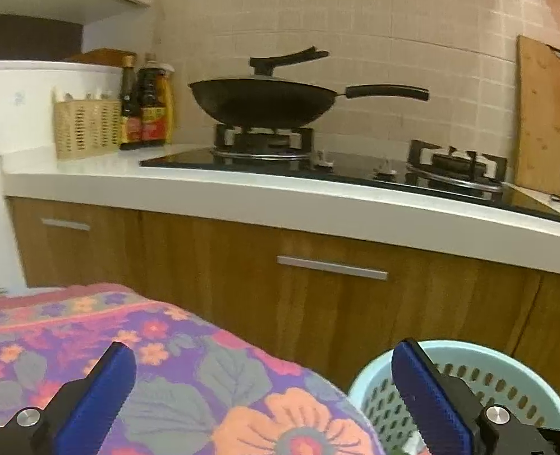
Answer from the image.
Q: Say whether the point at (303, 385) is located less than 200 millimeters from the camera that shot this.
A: no
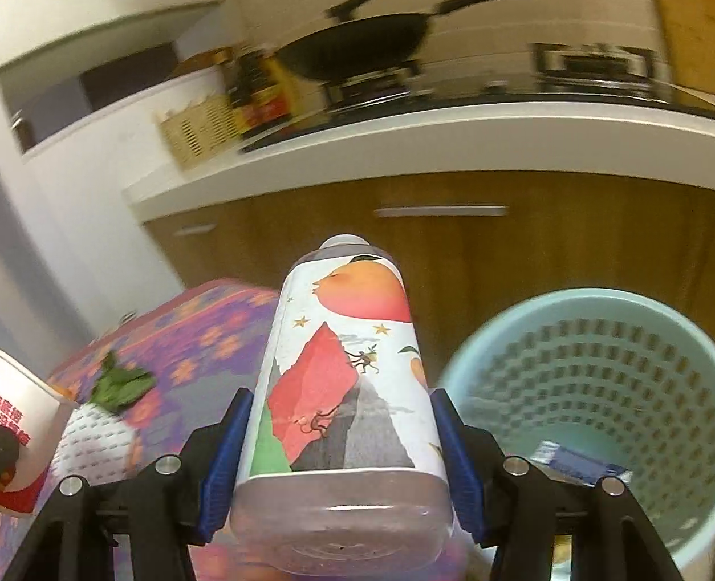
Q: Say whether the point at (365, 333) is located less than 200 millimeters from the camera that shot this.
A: yes
